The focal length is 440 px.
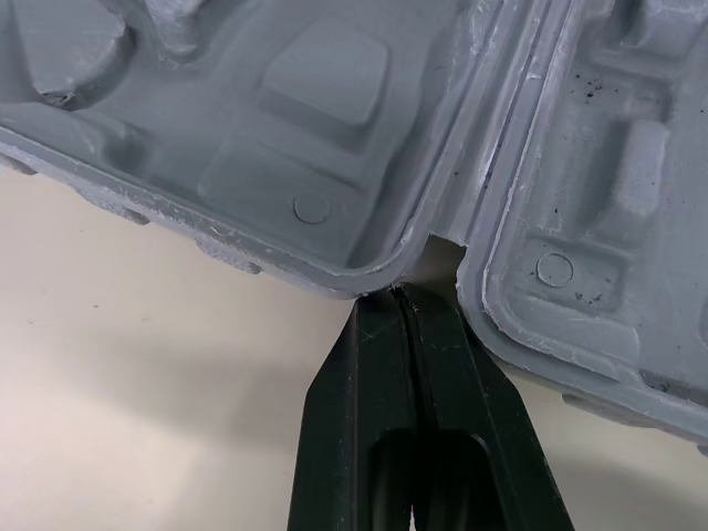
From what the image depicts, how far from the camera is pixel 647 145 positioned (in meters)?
0.096

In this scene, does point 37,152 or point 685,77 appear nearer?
point 37,152

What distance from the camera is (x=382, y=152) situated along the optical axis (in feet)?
0.337

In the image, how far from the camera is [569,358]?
0.252 ft

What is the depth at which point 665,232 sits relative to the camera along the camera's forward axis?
91 millimetres

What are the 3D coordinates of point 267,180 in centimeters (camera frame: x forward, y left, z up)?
(9.7, 2.0, 1.9)

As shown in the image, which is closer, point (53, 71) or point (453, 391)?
point (453, 391)

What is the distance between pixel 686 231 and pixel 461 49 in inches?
2.56

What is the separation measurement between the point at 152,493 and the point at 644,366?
103 millimetres

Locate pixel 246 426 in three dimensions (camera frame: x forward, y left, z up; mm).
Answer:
(95, 24, -35)

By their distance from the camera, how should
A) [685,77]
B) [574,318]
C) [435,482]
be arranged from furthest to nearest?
1. [685,77]
2. [574,318]
3. [435,482]

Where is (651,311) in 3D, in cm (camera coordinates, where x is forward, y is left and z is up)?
(8.6, -5.9, -0.9)

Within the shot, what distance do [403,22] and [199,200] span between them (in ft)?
0.234

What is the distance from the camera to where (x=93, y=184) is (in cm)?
7.9

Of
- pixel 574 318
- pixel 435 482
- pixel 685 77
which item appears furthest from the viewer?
pixel 685 77

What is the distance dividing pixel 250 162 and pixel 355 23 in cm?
4.8

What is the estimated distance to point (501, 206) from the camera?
87mm

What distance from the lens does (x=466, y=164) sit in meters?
0.092

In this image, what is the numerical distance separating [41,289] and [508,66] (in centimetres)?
12.3

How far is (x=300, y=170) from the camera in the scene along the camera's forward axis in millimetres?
99

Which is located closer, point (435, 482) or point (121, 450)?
point (435, 482)

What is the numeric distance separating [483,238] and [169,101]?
0.078 metres

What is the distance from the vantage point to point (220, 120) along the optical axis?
0.102 meters
